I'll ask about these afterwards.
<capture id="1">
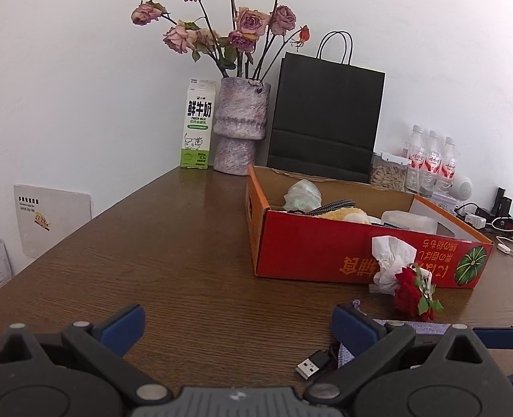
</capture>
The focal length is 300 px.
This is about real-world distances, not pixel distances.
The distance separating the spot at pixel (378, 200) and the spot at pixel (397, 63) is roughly 49 cm.
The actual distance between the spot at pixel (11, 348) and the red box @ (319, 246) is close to 26 cm.
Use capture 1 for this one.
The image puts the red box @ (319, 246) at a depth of 28 cm.
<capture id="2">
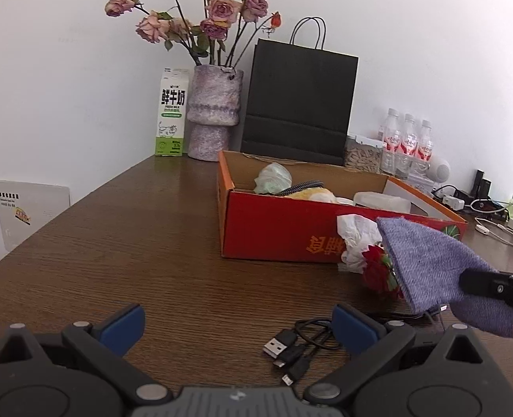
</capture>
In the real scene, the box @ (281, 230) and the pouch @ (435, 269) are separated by 15 cm, point to point.
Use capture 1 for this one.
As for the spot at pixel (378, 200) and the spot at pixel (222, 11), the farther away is the spot at pixel (222, 11).
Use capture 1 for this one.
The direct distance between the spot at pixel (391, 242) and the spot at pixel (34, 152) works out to 116 cm.
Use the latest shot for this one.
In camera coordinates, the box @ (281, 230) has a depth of 29 cm.
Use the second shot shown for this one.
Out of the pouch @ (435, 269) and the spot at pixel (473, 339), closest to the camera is the spot at pixel (473, 339).
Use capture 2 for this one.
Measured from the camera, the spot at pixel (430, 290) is 18 cm away.
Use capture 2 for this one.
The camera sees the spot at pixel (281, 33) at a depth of 72 cm.
